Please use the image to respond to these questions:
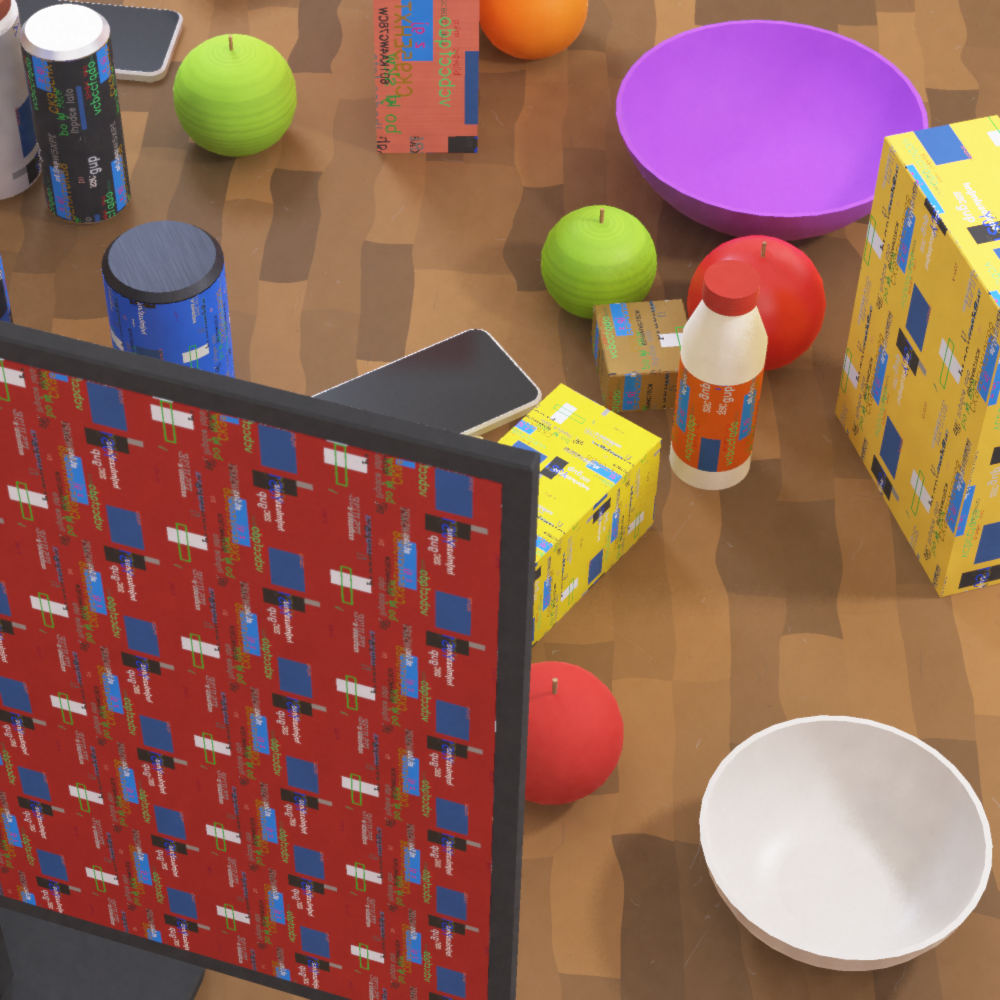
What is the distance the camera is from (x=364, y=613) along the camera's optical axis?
74.7 centimetres

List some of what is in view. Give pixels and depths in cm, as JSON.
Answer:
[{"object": "can", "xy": [76, 113], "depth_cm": 139.3}]

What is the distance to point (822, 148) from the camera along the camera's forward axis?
4.972 ft

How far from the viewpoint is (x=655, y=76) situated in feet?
4.922

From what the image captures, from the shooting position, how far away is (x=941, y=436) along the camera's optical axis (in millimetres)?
1222

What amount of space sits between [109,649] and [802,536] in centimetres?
57.8

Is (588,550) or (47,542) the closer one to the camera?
(47,542)

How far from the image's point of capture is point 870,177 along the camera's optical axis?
1480mm

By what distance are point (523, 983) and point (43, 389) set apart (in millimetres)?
493

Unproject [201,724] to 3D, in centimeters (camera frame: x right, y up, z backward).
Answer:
(-10.5, -7.9, -82.3)

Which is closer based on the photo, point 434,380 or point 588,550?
point 588,550

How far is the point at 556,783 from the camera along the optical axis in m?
1.135

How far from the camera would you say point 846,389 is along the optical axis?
1.337 metres

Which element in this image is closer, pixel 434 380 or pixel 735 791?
pixel 735 791

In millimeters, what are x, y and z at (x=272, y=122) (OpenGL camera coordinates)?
(-143, 238, -1472)

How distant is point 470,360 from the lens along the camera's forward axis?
1.375 m

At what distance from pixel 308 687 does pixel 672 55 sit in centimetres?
81.9

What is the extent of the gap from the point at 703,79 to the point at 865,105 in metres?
0.106
